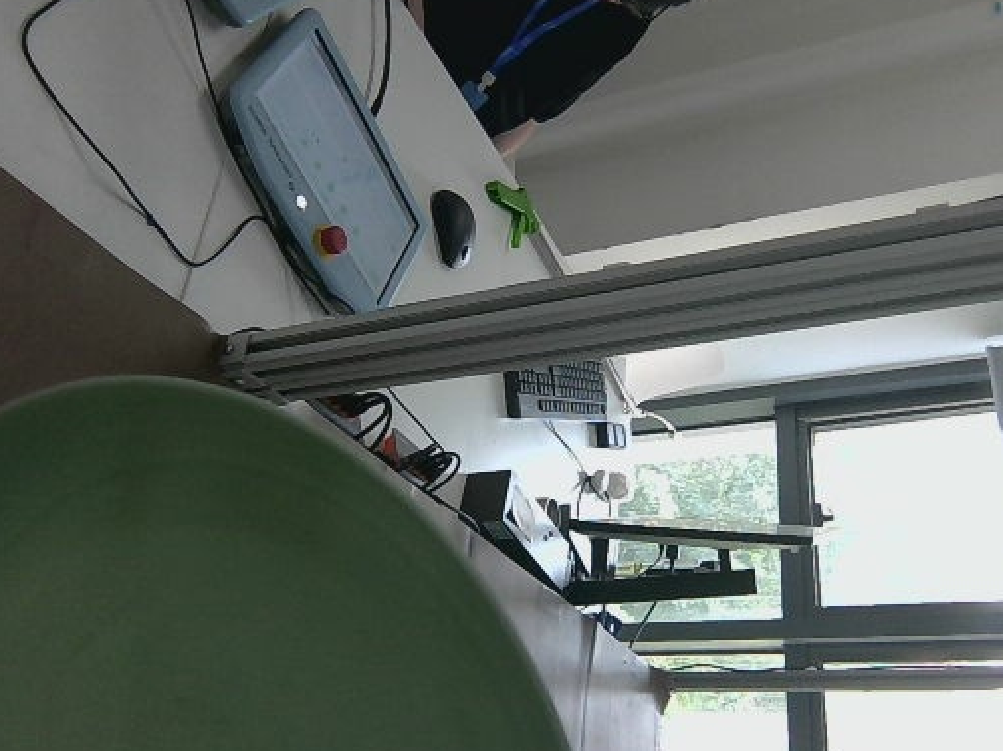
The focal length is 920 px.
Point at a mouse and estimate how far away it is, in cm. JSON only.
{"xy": [450, 211], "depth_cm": 126.2}
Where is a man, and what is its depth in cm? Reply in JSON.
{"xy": [524, 18], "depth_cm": 149.5}
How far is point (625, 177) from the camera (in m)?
2.625
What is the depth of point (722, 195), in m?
2.482
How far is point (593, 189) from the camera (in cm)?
265.7
